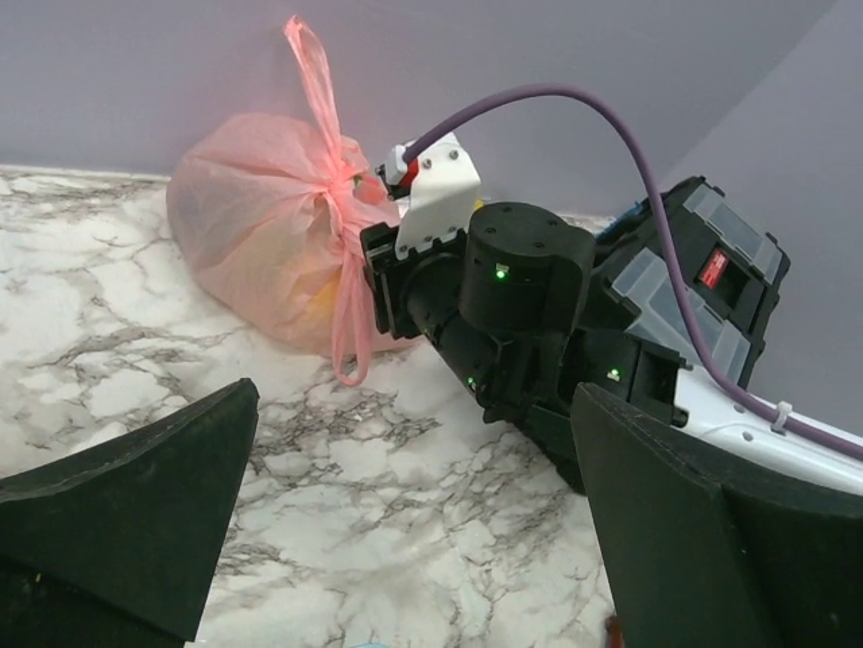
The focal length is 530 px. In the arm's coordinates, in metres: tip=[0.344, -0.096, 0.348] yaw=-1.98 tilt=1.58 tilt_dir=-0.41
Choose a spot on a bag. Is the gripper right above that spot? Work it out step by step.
Bag: pixel (263, 223)
Going straight down, the gripper lands at: (234, 624)
Error right in the picture ~ -0.060 m (as if seen from straight overhead; perspective puts the point's pixel right of the landing spot)
Error up in the picture ~ 0.295 m
Picture right, in the arm's axes = (cos(yaw), sin(yaw)) = (cos(-1.98), sin(-1.98)) = (-0.398, -0.917)
Picture up, in the arm's axes = (-sin(yaw), cos(yaw)) = (0.917, -0.398)
Move = error right * picture right + error up * picture up = -0.060 * (-0.398, -0.917) + 0.295 * (0.917, -0.398) = (0.294, -0.062) m
New position = tip + move = (0.344, -0.096) + (0.294, -0.062) = (0.638, -0.158) m
Distance to move = sqrt(0.294**2 + (-0.062)**2) = 0.300 m
Lined up (within 0.02 m)? 0.300 >= 0.02, so no
